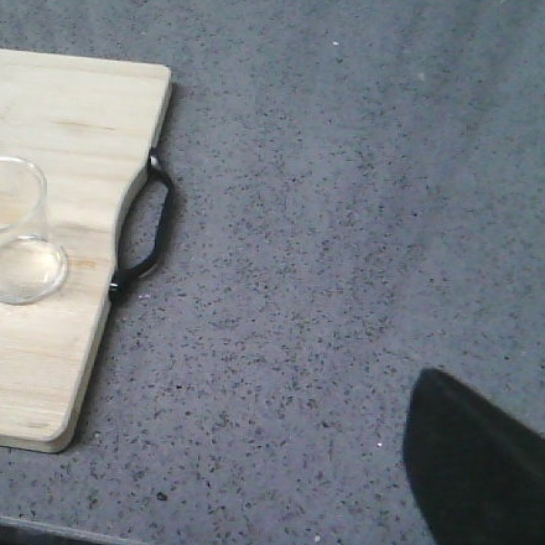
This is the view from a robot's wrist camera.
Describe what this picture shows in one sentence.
A clear, empty-looking cup stands on a light wooden board with a black handle, which lies on a grey speckled surface, while a blurry dark shape shows at the lower right.

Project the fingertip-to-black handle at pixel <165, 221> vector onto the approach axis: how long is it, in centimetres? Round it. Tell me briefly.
The black handle at pixel <165, 221>: 24 centimeters.

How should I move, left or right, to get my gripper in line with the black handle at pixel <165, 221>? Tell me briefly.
Left, no doubt.

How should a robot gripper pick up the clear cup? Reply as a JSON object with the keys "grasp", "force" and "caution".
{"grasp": "close the fingers around the sides of the cup", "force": "gentle", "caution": "the cup is see-through and may be breakable, so locate its edges carefully and avoid knocking it over"}

